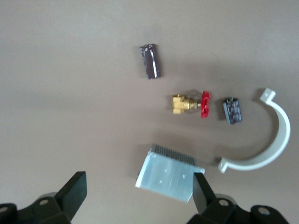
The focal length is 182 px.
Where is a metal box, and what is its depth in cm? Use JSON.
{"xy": [168, 176], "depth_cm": 40.0}
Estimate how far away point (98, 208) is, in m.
0.497
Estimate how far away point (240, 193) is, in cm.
44.8
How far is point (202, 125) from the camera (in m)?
0.395
